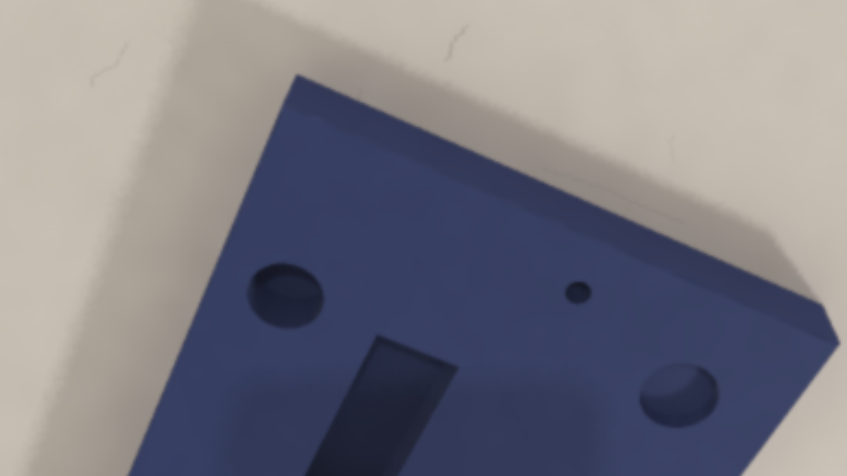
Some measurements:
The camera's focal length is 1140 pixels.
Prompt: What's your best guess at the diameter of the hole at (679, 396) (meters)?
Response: 0.015 metres

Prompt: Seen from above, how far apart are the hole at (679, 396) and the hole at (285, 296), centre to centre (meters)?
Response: 0.073 metres

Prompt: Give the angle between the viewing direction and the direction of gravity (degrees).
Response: 29°

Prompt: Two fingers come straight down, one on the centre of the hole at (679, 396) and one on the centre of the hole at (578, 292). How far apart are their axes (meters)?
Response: 0.029 metres

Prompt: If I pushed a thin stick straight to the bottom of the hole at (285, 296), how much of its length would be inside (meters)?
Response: 0.010 metres

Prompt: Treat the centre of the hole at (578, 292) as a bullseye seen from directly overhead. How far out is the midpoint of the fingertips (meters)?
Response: 0.026 metres

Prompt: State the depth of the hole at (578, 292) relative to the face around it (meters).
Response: 0.004 metres

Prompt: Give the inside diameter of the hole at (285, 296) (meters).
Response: 0.013 metres

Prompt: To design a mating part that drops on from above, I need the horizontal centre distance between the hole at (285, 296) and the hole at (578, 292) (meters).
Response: 0.051 metres

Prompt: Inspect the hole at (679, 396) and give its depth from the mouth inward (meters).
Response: 0.004 metres

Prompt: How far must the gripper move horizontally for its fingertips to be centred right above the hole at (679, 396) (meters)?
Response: 0.028 metres

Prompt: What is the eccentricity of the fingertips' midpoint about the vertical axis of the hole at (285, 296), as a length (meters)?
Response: 0.048 metres

